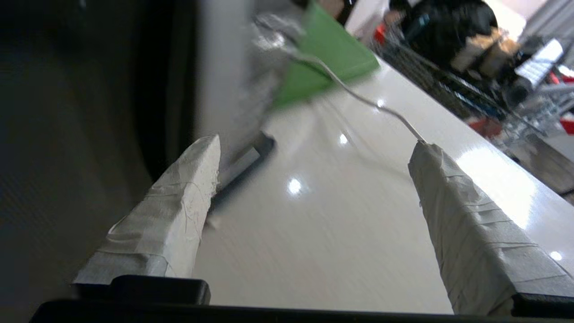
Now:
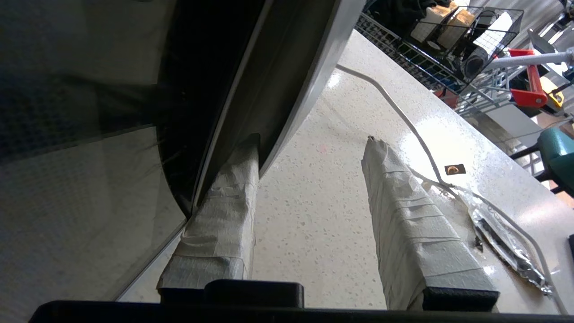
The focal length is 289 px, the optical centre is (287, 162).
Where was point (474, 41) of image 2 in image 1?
[516, 71]
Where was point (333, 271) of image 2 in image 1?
[354, 281]
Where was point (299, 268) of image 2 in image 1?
[324, 275]
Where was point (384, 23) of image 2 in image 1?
[423, 54]
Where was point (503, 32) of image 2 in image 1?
[547, 62]
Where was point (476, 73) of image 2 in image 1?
[519, 103]
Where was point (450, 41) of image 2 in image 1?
[492, 70]
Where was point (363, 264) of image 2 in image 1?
[383, 278]
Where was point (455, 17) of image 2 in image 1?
[499, 46]
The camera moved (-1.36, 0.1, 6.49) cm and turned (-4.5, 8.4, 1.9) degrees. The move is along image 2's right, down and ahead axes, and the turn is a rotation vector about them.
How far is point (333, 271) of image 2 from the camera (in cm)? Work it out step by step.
In image 1: (354, 281)
Lens distortion: small
With the camera's turn undone = (354, 281) rotated by (4.5, -8.4, -1.9) degrees = (313, 251)
Parallax in x = 313 - 333 = -20 px
Pixels from centre = 313 - 287 = 26 px
Depth = (focal length × move right - pixels from centre × move ahead) / parallax = (289 × (-1.36) - 26 × 6.49) / (-20) = (-393.04 - 168.74) / (-20) = -561.78 / (-20) = 28.1 cm
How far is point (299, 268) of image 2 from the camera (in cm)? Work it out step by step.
In image 1: (324, 275)
Lens distortion: small
With the camera's turn undone = (324, 275) rotated by (4.5, -8.4, -1.9) degrees = (284, 248)
Parallax in y = 248 - 268 = -20 px
Pixels from centre = 248 - 162 = 86 px
Depth = (focal length × move down - pixels from centre × move ahead) / parallax = (289 × 0.1 - 86 × 6.49) / (-20) = (28.9 - 558.14) / (-20) = -529.24 / (-20) = 26.5 cm
